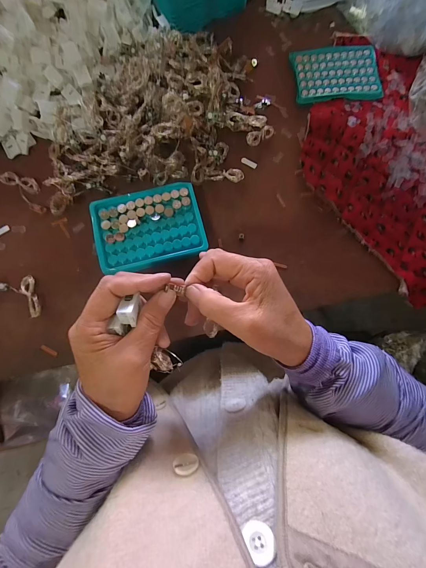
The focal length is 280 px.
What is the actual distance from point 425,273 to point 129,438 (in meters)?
0.405

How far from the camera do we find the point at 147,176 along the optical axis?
1.268 feet

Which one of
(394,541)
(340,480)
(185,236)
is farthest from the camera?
(185,236)

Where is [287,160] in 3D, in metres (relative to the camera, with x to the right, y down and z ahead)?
(0.108, -0.178, 0.401)

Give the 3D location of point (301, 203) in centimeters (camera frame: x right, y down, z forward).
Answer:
(12.4, -11.2, 39.0)

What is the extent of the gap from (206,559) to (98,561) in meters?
0.072

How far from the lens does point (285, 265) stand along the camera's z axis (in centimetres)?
37.9

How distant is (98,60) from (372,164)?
0.429 metres

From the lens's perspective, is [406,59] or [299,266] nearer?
[299,266]

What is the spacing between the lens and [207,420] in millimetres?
322

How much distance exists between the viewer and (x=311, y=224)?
15.24 inches

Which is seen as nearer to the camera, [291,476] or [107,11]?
[291,476]

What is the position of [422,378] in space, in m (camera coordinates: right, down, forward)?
(0.769, 0.347, 1.024)

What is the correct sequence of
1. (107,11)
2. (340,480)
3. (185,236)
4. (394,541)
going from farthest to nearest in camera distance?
(107,11), (185,236), (340,480), (394,541)

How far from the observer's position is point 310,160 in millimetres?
395

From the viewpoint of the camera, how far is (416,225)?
38.5cm

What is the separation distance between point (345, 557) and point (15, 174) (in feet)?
1.716

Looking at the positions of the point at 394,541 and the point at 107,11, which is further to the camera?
the point at 107,11

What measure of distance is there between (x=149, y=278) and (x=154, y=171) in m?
0.218

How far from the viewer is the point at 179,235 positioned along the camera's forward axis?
351 mm

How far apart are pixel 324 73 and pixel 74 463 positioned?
22.99 inches

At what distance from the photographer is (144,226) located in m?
0.351

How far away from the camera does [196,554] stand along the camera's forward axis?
0.182 meters
